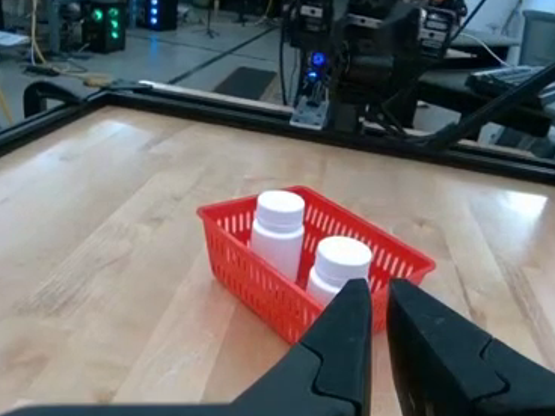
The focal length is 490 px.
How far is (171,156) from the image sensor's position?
0.614 meters

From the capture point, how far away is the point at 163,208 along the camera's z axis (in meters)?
0.493

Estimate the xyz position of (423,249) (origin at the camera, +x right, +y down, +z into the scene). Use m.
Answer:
(0.147, 0.042, 0.480)

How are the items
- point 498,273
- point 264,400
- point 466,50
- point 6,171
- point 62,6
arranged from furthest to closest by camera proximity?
point 62,6 → point 466,50 → point 6,171 → point 498,273 → point 264,400

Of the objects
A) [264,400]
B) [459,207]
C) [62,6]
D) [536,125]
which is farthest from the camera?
[62,6]

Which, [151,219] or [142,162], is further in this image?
[142,162]

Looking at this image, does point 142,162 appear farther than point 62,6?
No

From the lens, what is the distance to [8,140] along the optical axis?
0.568 meters

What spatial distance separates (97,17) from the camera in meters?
3.976

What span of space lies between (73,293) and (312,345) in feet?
1.077

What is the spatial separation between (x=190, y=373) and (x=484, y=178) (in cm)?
54.3

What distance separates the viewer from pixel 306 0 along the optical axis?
0.565 metres

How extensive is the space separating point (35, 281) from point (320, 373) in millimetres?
356

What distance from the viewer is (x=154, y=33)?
4.816m

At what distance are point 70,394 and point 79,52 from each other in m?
4.121

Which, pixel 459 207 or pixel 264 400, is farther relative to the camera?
pixel 459 207

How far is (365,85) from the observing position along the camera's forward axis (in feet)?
2.316

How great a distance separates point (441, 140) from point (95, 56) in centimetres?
365.7

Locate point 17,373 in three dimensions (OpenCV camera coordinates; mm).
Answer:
(-148, 95, 294)

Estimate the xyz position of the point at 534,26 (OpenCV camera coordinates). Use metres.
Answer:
(0.913, -0.647, 1.640)

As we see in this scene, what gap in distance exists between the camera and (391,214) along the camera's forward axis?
54.0 cm

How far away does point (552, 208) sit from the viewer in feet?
2.033

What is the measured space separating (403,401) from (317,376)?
0.035 m
